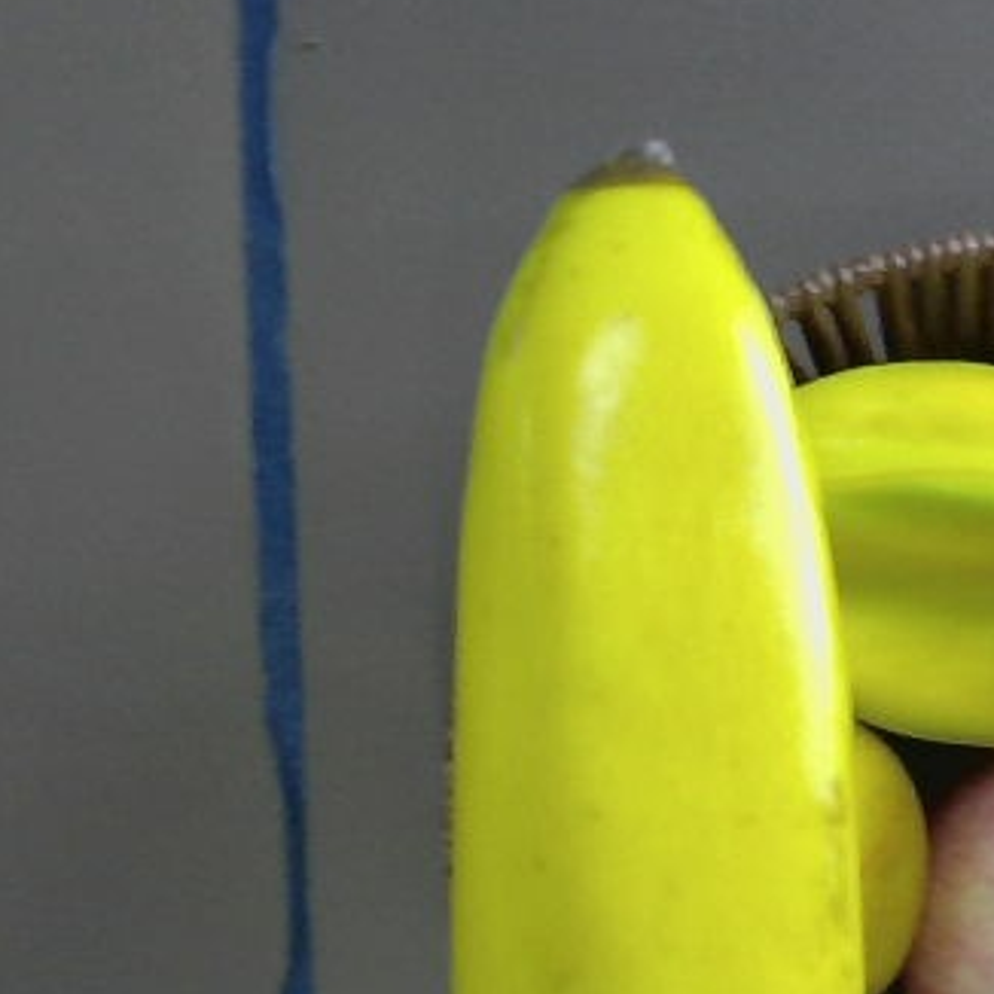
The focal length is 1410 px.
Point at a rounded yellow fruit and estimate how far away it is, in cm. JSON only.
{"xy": [891, 821], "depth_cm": 24.2}
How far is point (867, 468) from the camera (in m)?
0.24
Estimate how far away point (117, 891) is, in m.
0.34
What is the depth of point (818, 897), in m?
0.12
